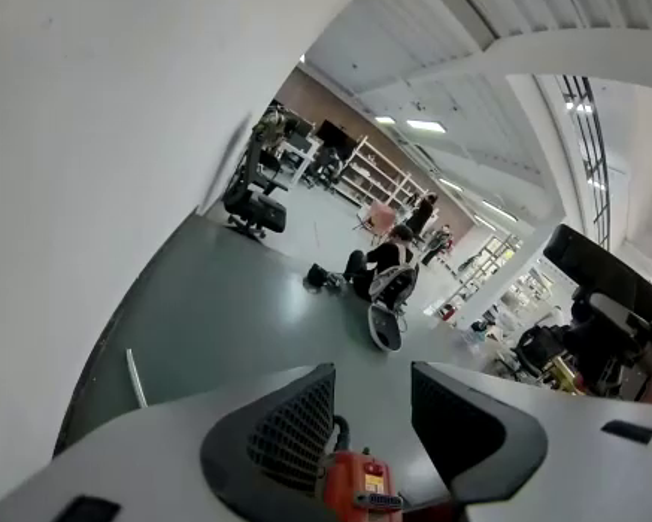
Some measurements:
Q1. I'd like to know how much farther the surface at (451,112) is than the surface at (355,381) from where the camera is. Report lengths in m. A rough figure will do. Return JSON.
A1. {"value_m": 1.5}

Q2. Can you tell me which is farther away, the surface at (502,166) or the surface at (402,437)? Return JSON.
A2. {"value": "surface at (502,166)"}

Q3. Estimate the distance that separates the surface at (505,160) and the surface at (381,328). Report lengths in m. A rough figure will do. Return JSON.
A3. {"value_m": 3.4}

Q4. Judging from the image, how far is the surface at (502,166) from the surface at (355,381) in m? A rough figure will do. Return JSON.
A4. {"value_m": 3.8}

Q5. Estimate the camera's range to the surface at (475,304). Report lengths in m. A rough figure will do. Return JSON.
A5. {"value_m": 2.8}

